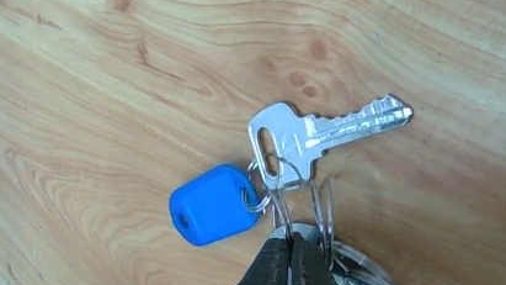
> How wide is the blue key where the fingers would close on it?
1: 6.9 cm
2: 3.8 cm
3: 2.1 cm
3
